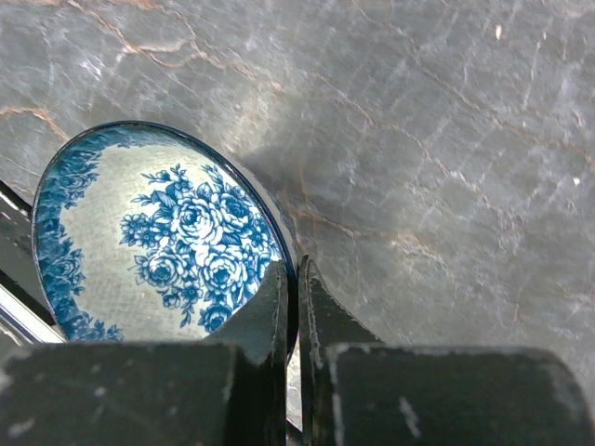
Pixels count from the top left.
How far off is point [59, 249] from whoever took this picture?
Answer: The camera is 17.3 centimetres from point [59, 249].
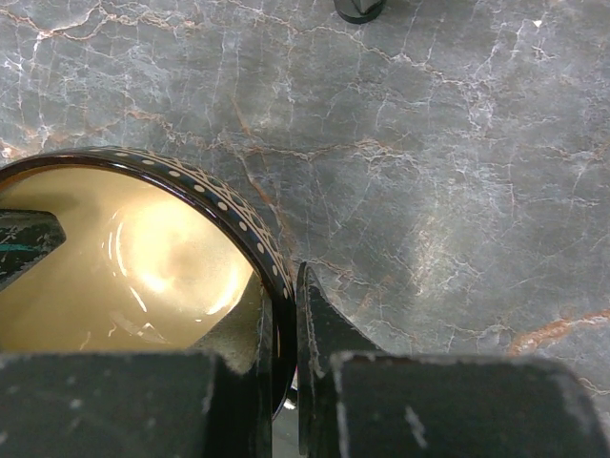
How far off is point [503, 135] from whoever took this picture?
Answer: The camera is 17.6 centimetres from point [503, 135].
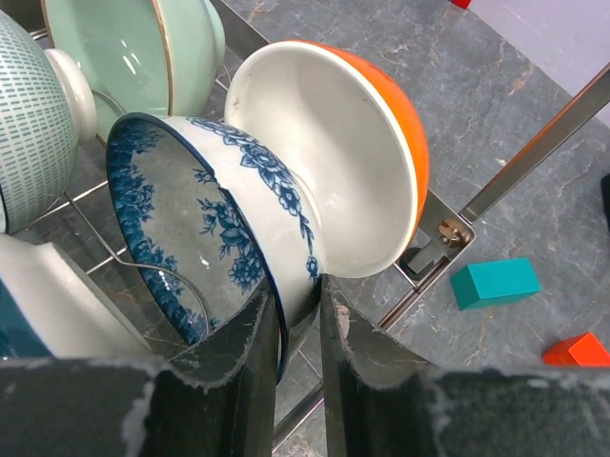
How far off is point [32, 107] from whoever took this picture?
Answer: The camera is 16.5 centimetres from point [32, 107].
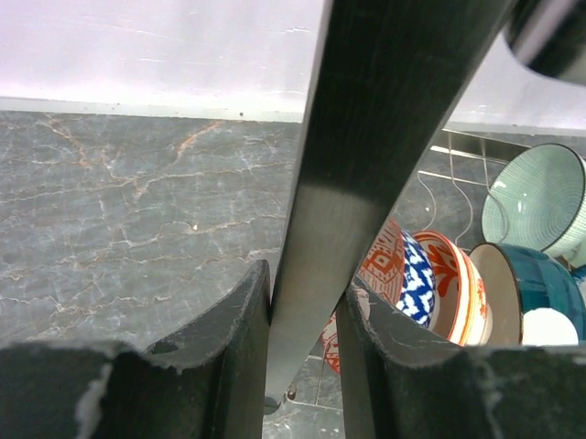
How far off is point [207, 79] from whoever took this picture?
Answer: The camera is 47.1 centimetres from point [207, 79].
